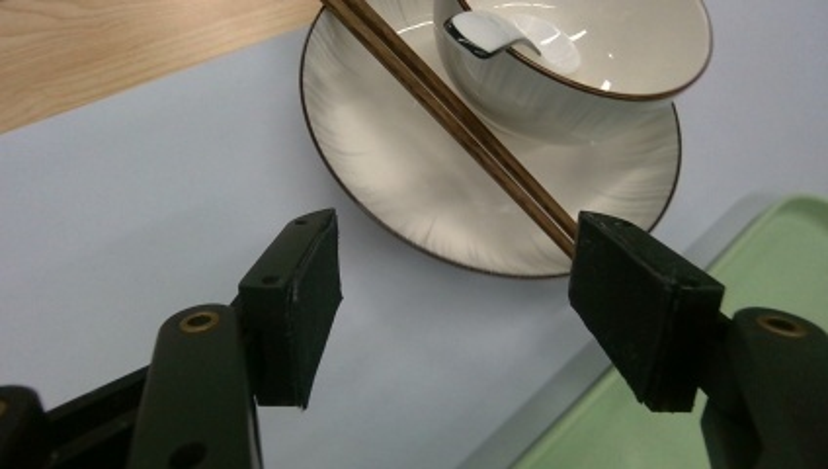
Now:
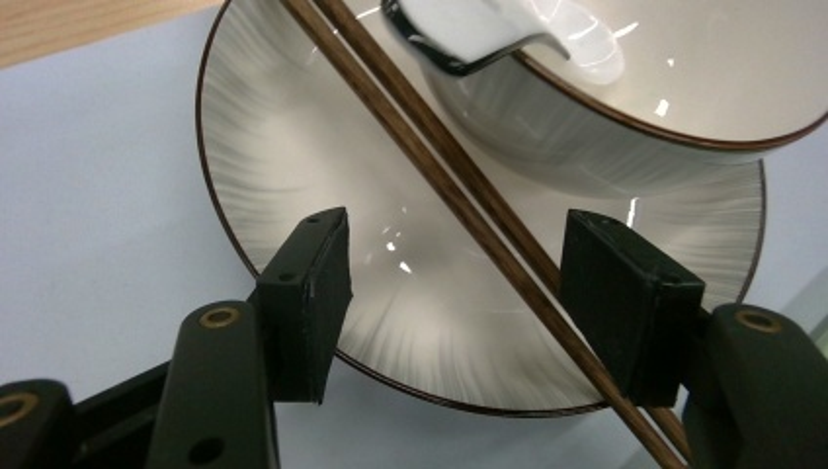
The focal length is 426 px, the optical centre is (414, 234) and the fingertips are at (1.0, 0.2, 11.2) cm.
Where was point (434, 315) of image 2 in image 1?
[462, 229]
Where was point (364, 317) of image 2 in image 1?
[418, 228]
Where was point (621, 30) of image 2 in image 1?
[575, 35]
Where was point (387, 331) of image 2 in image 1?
[433, 239]
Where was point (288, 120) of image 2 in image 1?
[350, 107]
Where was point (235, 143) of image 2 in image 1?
[323, 123]
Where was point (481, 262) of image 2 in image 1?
[490, 189]
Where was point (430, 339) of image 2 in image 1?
[461, 243]
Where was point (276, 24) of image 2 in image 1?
[337, 43]
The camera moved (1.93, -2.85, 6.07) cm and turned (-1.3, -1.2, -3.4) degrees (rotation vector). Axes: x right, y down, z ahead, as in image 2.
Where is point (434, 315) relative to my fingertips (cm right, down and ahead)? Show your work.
In image 1: (462, 229)
Lens distortion: small
Corrected for the turn = (462, 229) rotated by (1.3, 1.2, 3.4) degrees = (472, 222)
Parallax in y = 222 − 315 = -93 px
Pixels from centre = 222 − 234 = -12 px
Depth = (focal length × move down − pixels from centre × move ahead) / parallax = (426 × (-2.85) − (-12) × 6.07) / (-93) = (-1214.1 − (-72.84)) / (-93) = -1141.26 / (-93) = 12.3 cm
Right of the camera = (x − centre x) × depth / focal length = (434 − 414) × 12.3 / 426 = 0.6 cm
Down from the camera = (y − centre y) × depth / focal length = (315 − 234) × 12.3 / 426 = 2.3 cm
Offset = (right, down, depth) − fingertips = (0.6, 2.3, 12.3) − (1.0, 0.2, 11.2) = (-0.4, 2.1, 1.1) cm
Between the fingers? no
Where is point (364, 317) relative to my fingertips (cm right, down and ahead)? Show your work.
In image 1: (418, 228)
Lens distortion: small
Corrected for the turn = (418, 228) rotated by (1.3, 1.2, 3.4) degrees = (428, 219)
Parallax in y = 219 − 317 = -98 px
Pixels from centre = 219 − 234 = -15 px
Depth = (focal length × move down − pixels from centre × move ahead) / parallax = (426 × (-2.85) − (-15) × 6.07) / (-98) = (-1214.1 − (-91.05)) / (-98) = -1123.05 / (-98) = 11.5 cm
Right of the camera = (x − centre x) × depth / focal length = (364 − 414) × 11.5 / 426 = -1.3 cm
Down from the camera = (y − centre y) × depth / focal length = (317 − 234) × 11.5 / 426 = 2.2 cm
Offset = (right, down, depth) − fingertips = (-1.3, 2.2, 11.5) − (1.0, 0.2, 11.2) = (-2.3, 2.0, 0.3) cm
Between the fingers? no
